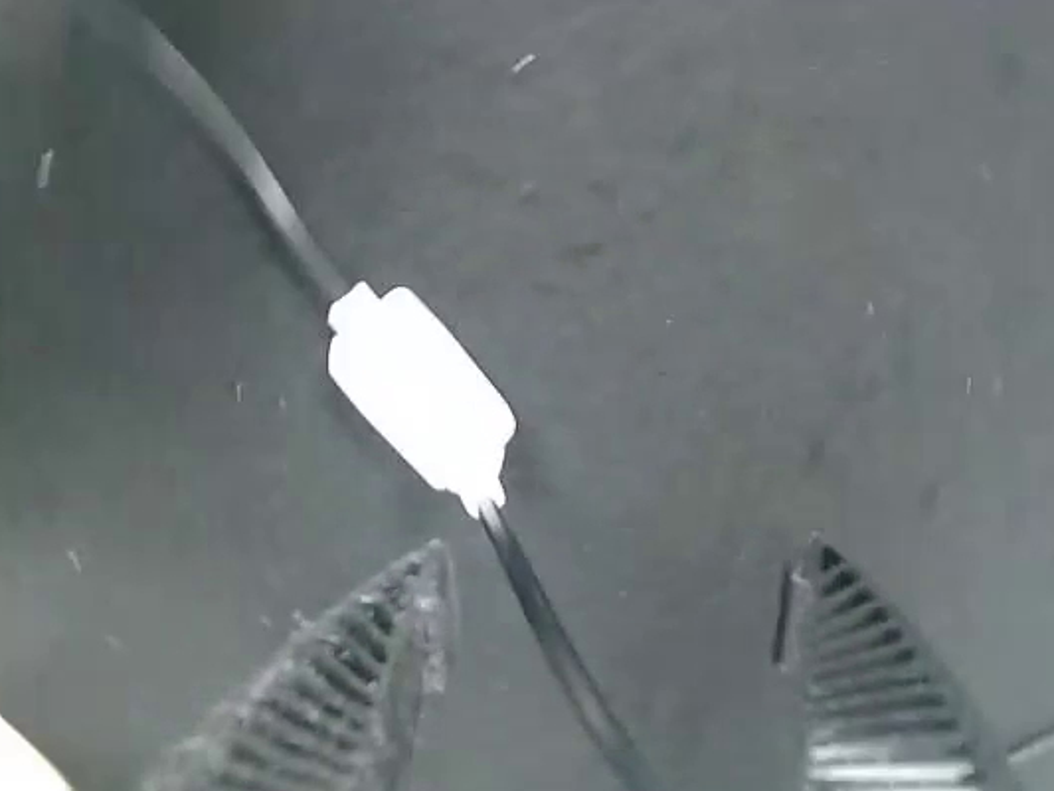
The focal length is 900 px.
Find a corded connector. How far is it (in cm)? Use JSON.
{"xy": [396, 360], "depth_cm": 25.4}
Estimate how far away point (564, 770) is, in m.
0.302
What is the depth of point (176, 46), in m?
0.223
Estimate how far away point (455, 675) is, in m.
0.283
